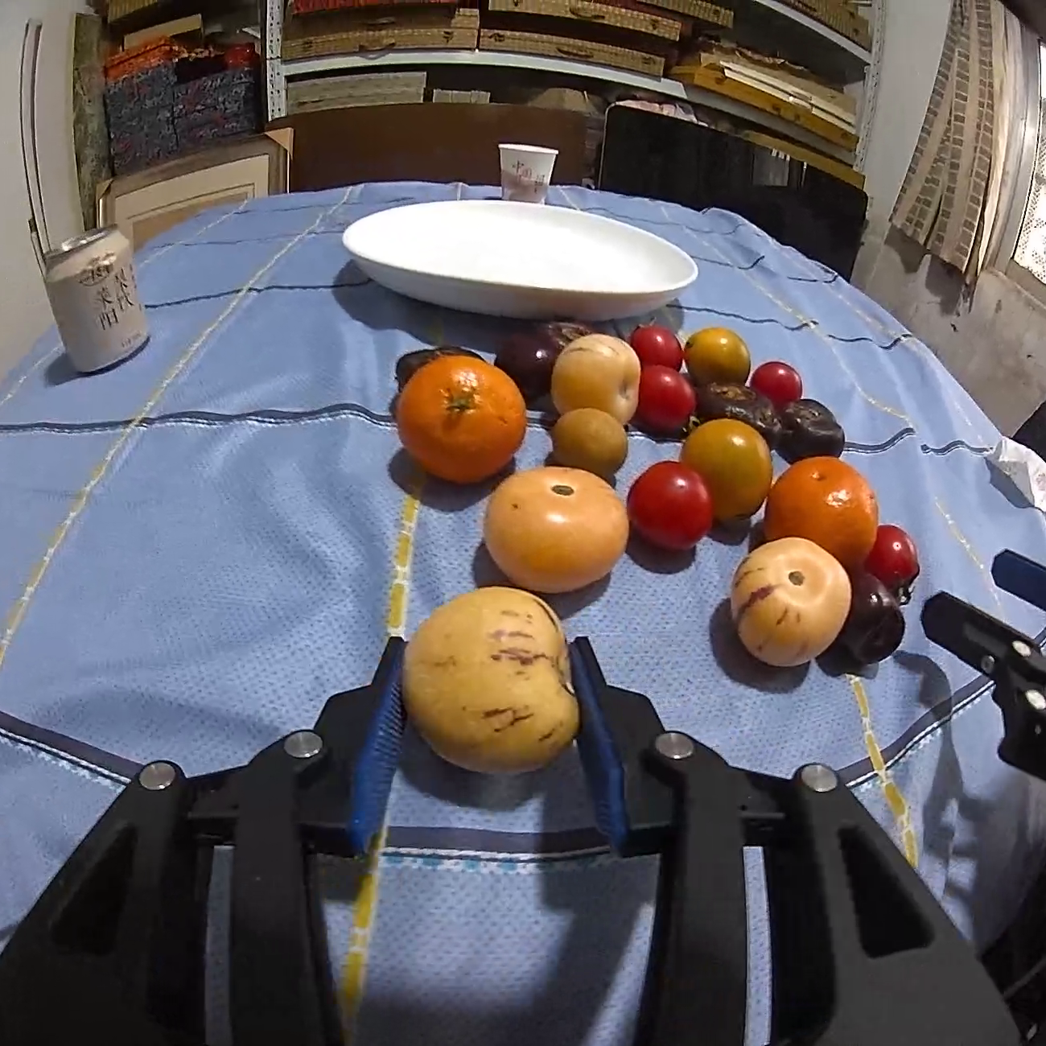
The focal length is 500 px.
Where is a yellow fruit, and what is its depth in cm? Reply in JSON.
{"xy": [487, 666], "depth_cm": 9.2}
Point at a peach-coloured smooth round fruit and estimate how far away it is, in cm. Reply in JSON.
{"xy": [554, 525], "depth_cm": 13.7}
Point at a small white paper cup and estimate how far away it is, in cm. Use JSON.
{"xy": [523, 165], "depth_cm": 46.9}
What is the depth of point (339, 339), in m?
0.257
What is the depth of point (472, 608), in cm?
10.2
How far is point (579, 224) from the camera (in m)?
0.387
